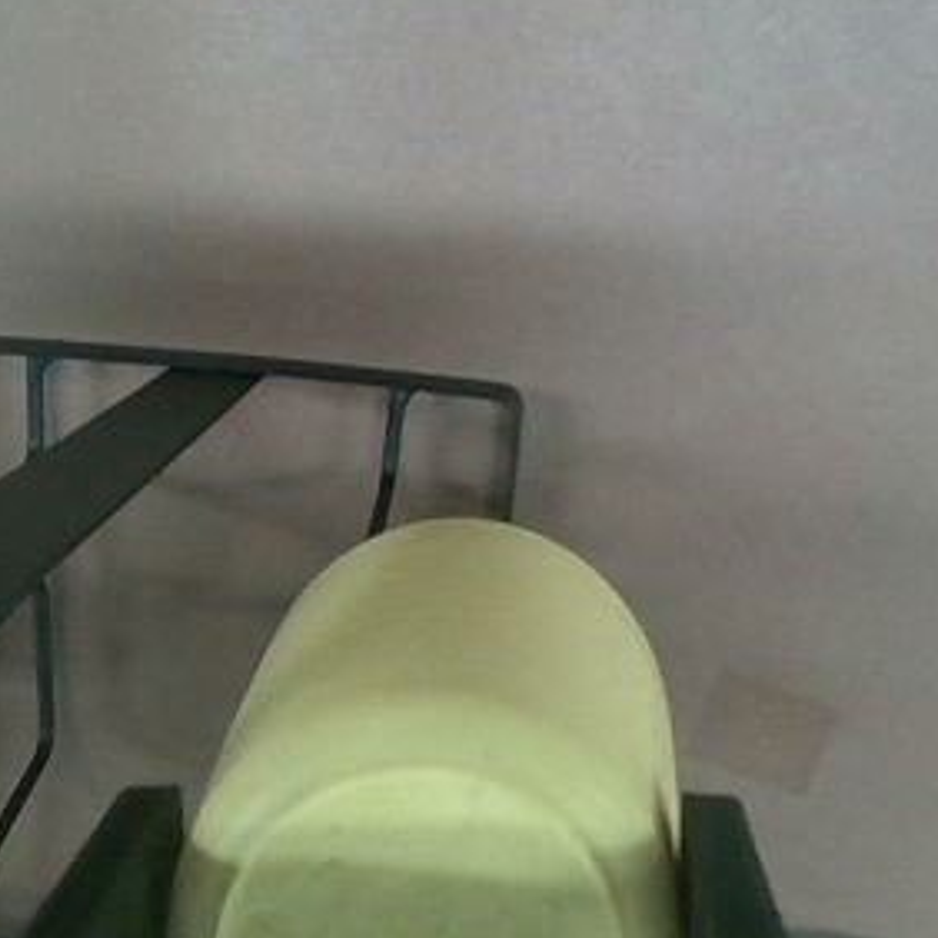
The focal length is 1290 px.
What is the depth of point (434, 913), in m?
0.134
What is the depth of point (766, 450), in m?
0.284
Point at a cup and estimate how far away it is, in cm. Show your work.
Pixel: (437, 883)
Opposite edges: (184, 849), (680, 849)
Apparent span = 680 − 184 = 496 px
Actual span ≈ 5.4 cm
Depth = focal length × actual span / apparent span = 1290 × 5.4 / 496 = 14.0 cm
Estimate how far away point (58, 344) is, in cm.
27.8
